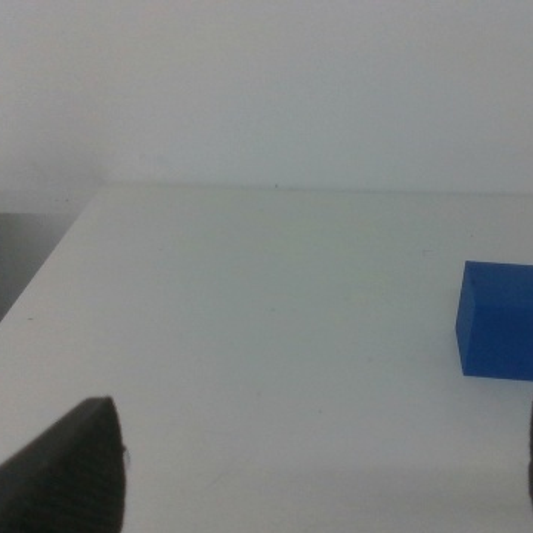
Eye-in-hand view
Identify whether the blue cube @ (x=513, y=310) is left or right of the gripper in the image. Right, judging by the image.
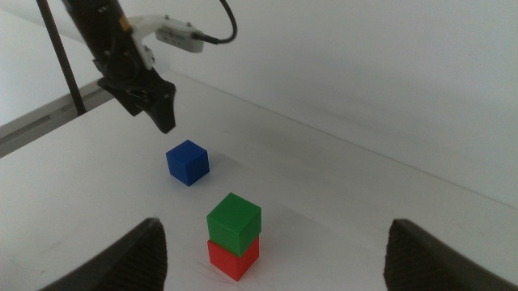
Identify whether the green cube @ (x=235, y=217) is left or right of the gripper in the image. Left, judging by the image.
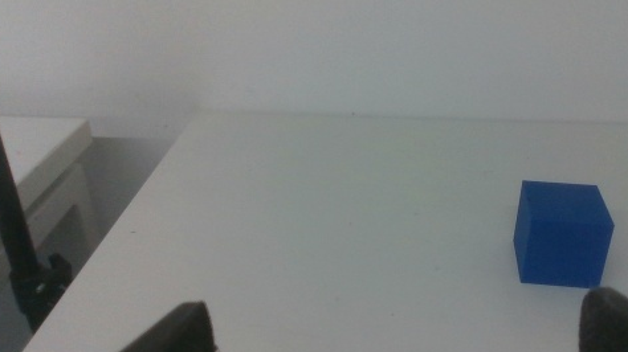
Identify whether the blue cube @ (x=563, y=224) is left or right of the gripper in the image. Right, judging by the image.
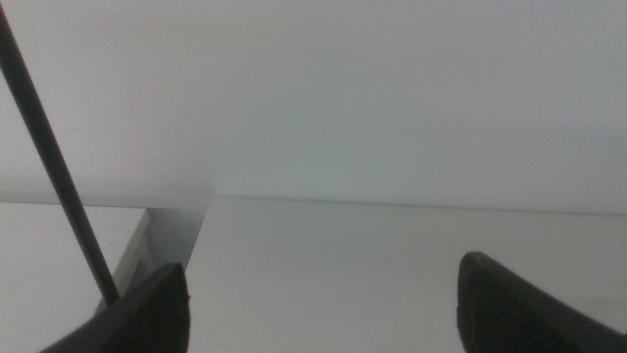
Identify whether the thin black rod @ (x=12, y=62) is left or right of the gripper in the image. Left, judging by the image.
